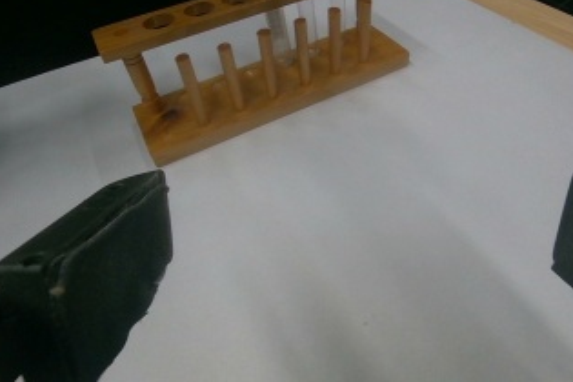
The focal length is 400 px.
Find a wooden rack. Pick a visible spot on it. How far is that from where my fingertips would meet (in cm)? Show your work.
Where the fingertips would meet: pixel (352, 186), depth ~ 11.2 cm
Wooden rack: pixel (197, 115), depth ~ 30.2 cm
Ahead = object depth - fingertip depth = 30.2 - 11.2 = 19.0 cm
Right of the fingertips ~ -10.3 cm
Down from the fingertips ~ -4.3 cm
Distance = sqrt(ahead**2 + right**2 + down**2) = sqrt(19.0**2 + (-10.3)**2 + (-4.3)**2) = 22.0 cm
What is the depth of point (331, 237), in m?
0.250
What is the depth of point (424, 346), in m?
0.202
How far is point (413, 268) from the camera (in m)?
0.232
